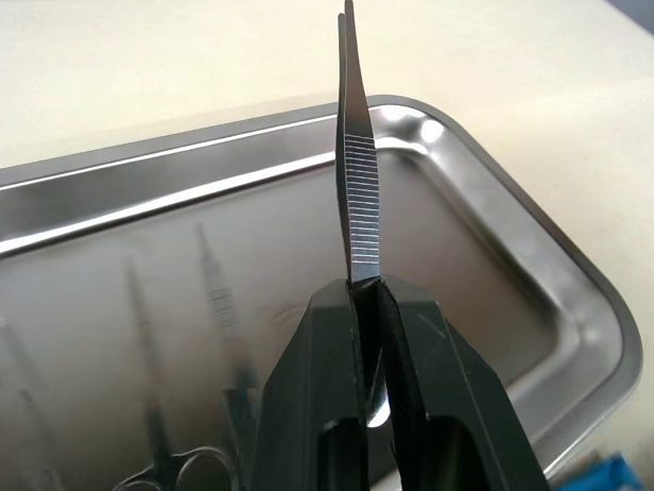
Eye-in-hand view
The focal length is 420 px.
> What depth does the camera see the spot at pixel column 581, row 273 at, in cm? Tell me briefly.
Estimated at 23.5 cm.
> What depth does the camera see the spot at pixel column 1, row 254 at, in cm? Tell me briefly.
Estimated at 18.4 cm.
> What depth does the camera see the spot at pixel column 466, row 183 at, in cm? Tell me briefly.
Estimated at 28.5 cm.
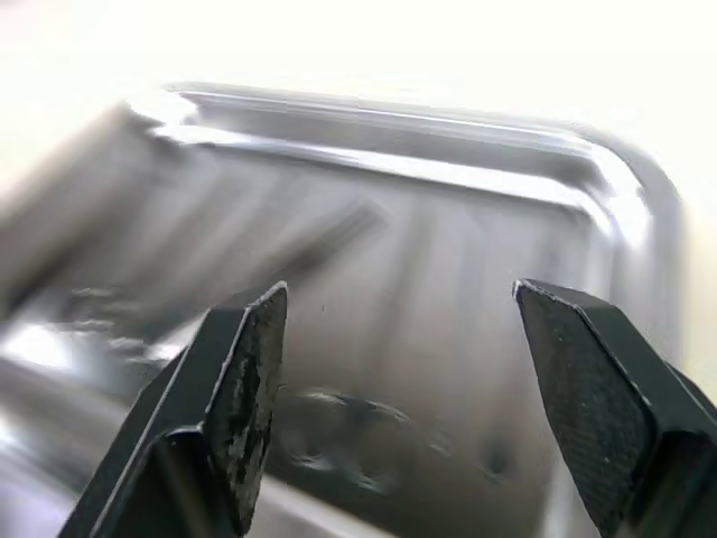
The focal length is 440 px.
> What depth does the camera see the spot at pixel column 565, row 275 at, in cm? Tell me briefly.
Estimated at 15.2 cm.
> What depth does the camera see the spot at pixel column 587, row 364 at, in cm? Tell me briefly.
Estimated at 7.1 cm.
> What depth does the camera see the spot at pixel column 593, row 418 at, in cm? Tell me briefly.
Estimated at 6.9 cm.
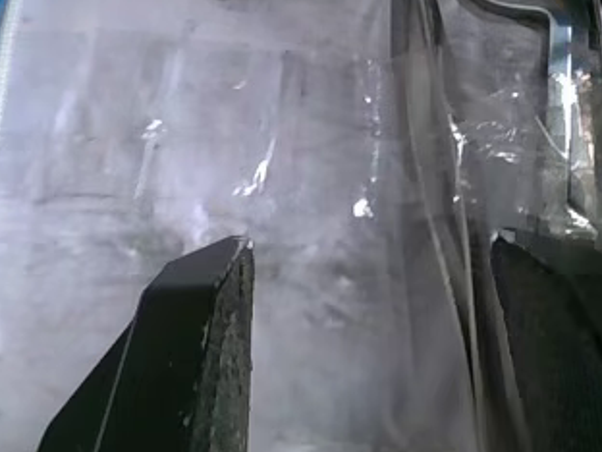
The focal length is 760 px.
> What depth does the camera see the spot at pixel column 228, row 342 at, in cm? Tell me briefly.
Estimated at 8.2 cm.
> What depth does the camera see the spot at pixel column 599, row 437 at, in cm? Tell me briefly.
Estimated at 6.9 cm.
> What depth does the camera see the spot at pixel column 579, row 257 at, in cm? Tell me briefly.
Estimated at 8.2 cm.
